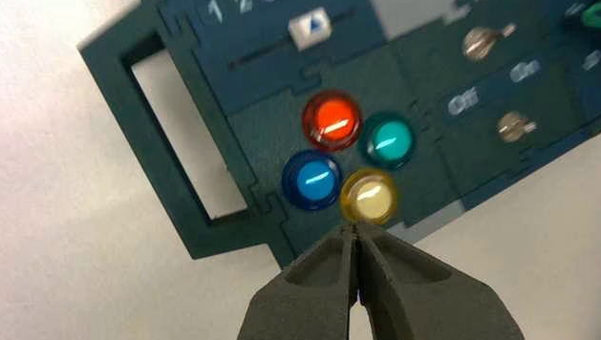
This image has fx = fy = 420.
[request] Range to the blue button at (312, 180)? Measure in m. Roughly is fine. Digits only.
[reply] 0.21
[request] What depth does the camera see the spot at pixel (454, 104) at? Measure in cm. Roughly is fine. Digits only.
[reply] 23
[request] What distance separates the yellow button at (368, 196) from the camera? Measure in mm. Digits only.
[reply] 221
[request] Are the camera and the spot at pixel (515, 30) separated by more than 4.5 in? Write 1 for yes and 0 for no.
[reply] 1
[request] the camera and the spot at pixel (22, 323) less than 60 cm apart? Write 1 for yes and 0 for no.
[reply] 1
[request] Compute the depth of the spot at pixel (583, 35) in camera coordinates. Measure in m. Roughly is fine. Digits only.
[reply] 0.25
